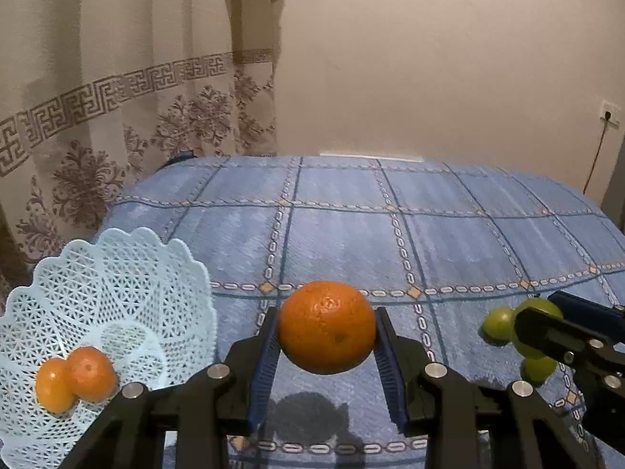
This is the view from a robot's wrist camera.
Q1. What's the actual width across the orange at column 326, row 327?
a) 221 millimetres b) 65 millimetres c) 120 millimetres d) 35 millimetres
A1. d) 35 millimetres

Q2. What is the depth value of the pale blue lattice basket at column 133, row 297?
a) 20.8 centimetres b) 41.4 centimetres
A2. a) 20.8 centimetres

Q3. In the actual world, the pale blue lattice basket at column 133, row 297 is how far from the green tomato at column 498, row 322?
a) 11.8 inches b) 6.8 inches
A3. a) 11.8 inches

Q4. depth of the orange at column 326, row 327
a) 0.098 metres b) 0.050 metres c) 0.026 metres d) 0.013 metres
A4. a) 0.098 metres

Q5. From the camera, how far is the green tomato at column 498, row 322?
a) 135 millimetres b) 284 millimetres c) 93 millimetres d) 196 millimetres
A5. d) 196 millimetres

